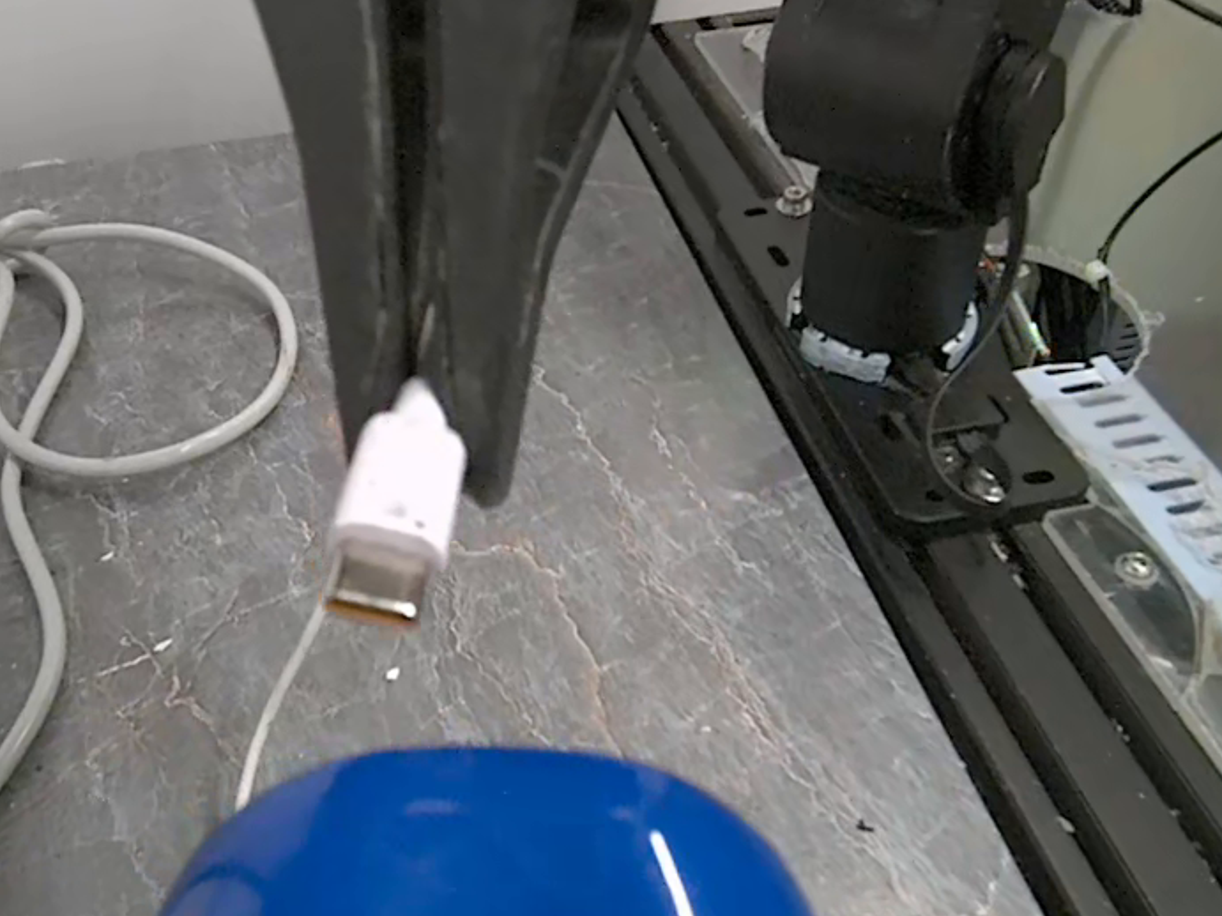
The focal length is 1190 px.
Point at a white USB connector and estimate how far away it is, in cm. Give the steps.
Location: (398, 492)
Opposite edges: (372, 609), (429, 390)
Span in the image = sqrt((429 - 372)**2 + (609 - 390)**2) = 226 px
Actual span ~ 2.1 cm
Depth = focal length * actual span / span in the image = 1190 * 2.1 / 226 = 11.1 cm
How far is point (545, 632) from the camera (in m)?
0.380
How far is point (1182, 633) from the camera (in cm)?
35.8
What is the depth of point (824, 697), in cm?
35.6
